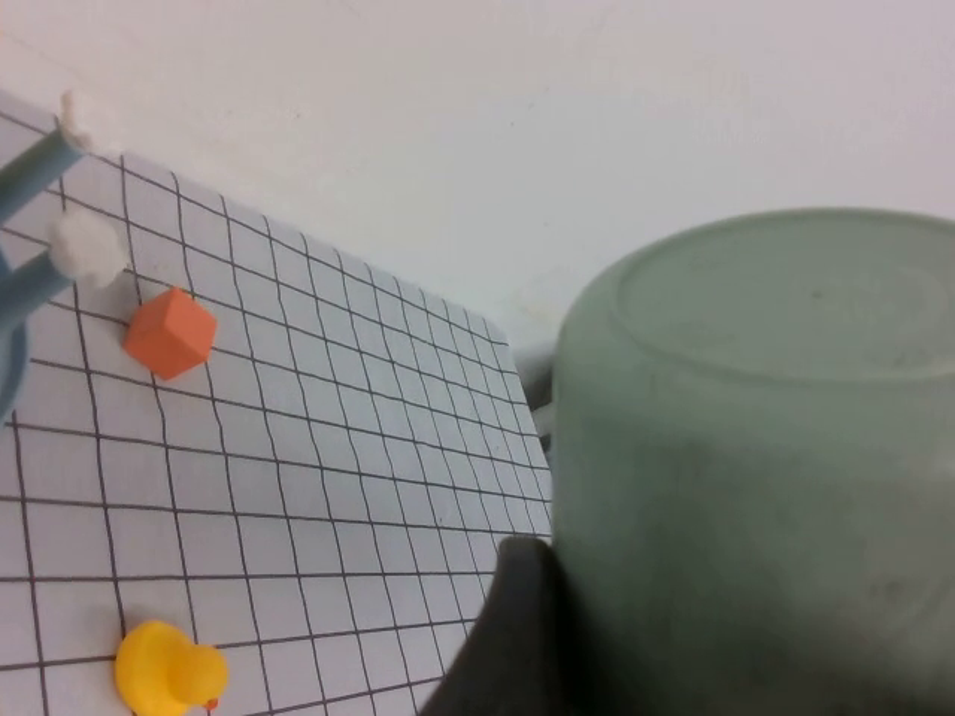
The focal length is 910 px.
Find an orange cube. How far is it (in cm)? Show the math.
Location: (169, 330)
Opposite edges: (139, 309), (204, 361)
Apparent size = sqrt((204 - 139)^2 + (361 - 309)^2) = 83 px
Actual size ≈ 3.9 cm
Distance from the camera = focal length * actual size / apparent size = 910 * 3.9 / 83 = 42.8 cm
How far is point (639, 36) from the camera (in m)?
0.527
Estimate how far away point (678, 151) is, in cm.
61.9
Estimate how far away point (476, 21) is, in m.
0.491
